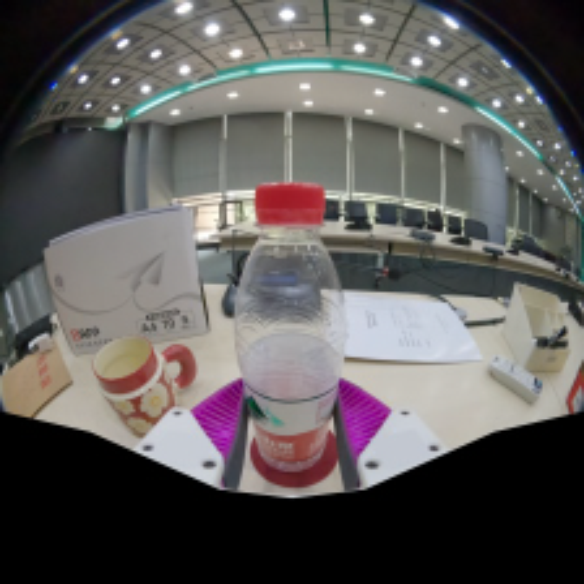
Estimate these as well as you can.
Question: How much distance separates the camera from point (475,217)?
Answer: 300.9 cm

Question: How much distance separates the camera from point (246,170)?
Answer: 424.5 cm

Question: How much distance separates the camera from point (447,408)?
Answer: 21.3 cm

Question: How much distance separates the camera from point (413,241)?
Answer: 141.5 cm

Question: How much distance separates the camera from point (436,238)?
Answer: 163.0 cm

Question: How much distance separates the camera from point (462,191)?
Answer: 443.9 cm

